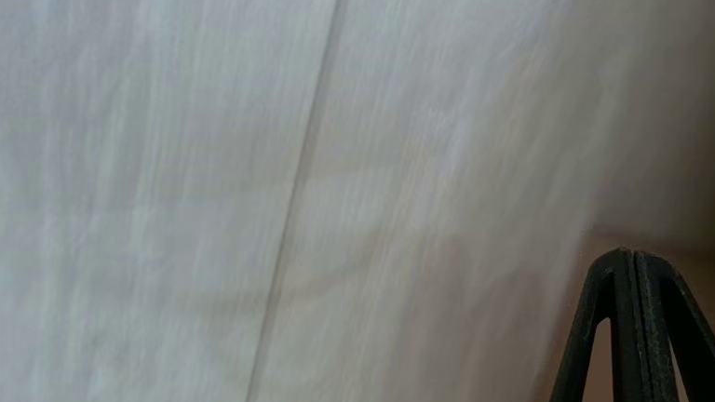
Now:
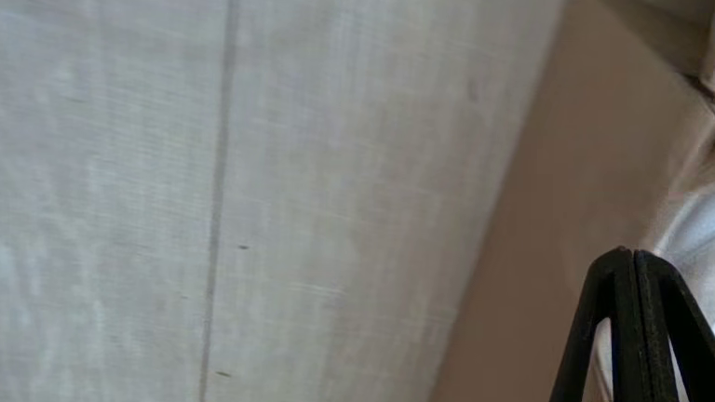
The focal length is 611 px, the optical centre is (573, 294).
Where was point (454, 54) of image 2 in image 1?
[457, 398]
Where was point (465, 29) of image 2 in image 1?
[468, 377]
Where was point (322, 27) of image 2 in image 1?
[332, 392]
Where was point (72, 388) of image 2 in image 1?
out of view
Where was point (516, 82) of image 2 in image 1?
out of view
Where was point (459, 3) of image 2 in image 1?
[462, 357]
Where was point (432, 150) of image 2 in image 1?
out of view
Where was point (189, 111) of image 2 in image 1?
out of view
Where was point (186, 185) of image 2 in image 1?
out of view
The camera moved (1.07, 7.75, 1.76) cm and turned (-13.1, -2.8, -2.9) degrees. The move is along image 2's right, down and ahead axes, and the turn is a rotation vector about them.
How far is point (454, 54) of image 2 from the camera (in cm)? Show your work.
Match in image 1: (457, 398)
Lens distortion: small
Corrected for the turn = (457, 398) rotated by (13.1, 2.8, 2.9) degrees = (487, 252)
Parallax in y = 252 − 54 = 198 px
Pixels from centre = 252 − 294 = -42 px
Depth = (focal length × move down − pixels from centre × move ahead) / parallax = (611 × 7.75 − (-42) × 1.76) / 198 = (4735.25 − (-73.92)) / 198 = 4809.17 / 198 = 24.3 cm
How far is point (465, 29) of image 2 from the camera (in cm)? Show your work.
Match in image 1: (468, 377)
Lens distortion: small
Corrected for the turn = (468, 377) rotated by (13.1, 2.8, 2.9) degrees = (498, 232)
Parallax in y = 232 − 29 = 203 px
Pixels from centre = 232 − 294 = -62 px
Depth = (focal length × move down − pixels from centre × move ahead) / parallax = (611 × 7.75 − (-62) × 1.76) / 203 = (4735.25 − (-109.12)) / 203 = 4844.37 / 203 = 23.9 cm
